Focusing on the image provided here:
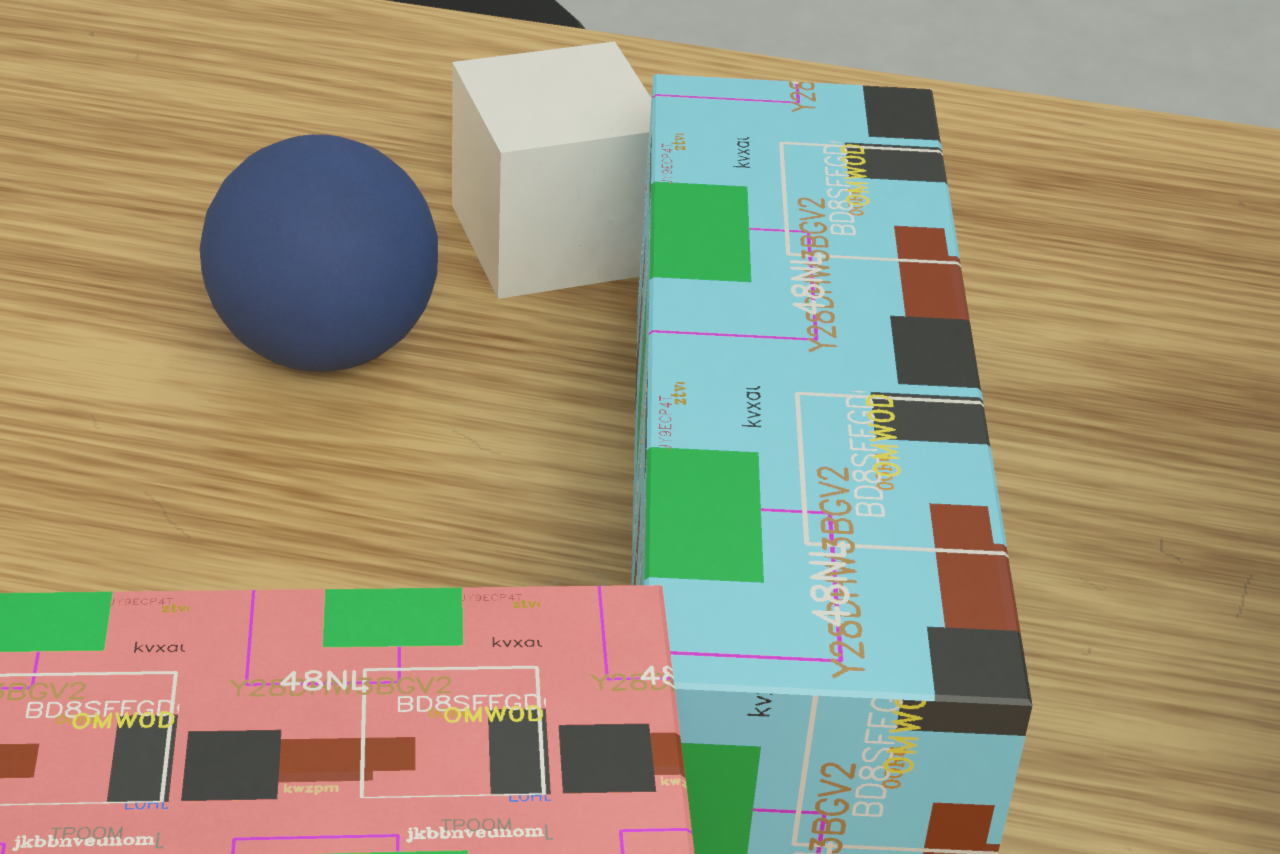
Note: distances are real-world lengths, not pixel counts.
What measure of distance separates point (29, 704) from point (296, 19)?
1.300 ft

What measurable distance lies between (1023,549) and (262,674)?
236 millimetres

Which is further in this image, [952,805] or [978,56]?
[978,56]

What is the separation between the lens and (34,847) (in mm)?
313

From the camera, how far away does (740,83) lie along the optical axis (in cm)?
54.8

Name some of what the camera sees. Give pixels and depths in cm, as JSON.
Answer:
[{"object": "ball", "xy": [319, 253], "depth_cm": 52.5}]

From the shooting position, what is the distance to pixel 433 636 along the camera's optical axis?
0.349 m

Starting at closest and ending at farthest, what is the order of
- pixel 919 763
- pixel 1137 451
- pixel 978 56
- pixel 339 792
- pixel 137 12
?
pixel 339 792
pixel 919 763
pixel 1137 451
pixel 137 12
pixel 978 56

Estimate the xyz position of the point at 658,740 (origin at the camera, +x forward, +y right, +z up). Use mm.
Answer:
(335, 3, -46)

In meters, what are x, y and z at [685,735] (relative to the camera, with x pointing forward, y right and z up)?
(0.401, 0.008, -0.054)

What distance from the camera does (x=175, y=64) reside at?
0.671 meters

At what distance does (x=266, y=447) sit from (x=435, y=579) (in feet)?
0.198

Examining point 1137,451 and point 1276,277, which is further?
point 1276,277

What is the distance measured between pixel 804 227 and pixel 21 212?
8.91 inches

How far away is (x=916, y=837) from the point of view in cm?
41.7

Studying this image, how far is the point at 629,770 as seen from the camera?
33.0 centimetres

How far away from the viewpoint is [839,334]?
1.552ft

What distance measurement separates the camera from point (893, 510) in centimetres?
43.1
